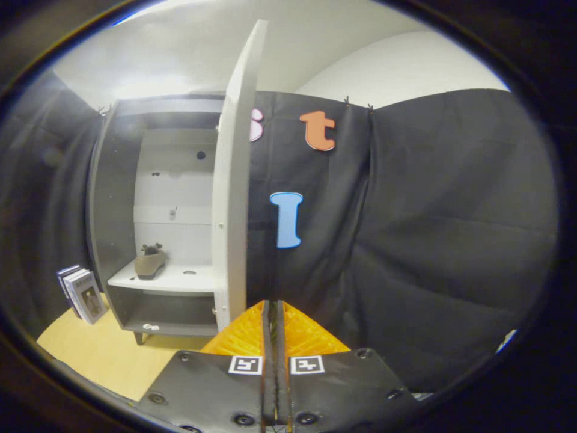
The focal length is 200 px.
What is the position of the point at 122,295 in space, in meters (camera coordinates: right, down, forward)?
(-0.556, 0.301, 0.431)

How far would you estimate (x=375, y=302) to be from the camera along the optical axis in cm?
84.6

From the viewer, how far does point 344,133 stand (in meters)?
0.933

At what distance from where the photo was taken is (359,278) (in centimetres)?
96.0

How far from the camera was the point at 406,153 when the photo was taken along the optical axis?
75.3cm

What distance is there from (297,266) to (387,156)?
2.609 feet

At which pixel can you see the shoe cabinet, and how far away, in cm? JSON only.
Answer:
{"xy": [169, 210], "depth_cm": 67.7}

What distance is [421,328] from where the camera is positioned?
57.8 centimetres

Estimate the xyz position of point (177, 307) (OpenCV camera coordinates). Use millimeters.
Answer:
(-428, 406, 601)

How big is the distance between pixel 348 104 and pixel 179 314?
144.9cm

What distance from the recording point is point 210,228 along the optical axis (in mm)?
739

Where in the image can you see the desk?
(109, 355)

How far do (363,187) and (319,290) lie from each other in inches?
27.23

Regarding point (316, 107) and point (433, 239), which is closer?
point (433, 239)

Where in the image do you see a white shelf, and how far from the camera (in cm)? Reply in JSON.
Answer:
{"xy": [169, 279], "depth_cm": 48.4}

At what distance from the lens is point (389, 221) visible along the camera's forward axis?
84.2 centimetres

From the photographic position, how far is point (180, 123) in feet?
1.970

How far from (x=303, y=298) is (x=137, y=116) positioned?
1.268 meters

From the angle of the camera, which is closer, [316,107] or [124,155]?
[124,155]

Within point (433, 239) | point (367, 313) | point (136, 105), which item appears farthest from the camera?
point (367, 313)

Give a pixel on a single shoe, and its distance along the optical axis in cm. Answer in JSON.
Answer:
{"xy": [149, 262], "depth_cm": 46.8}
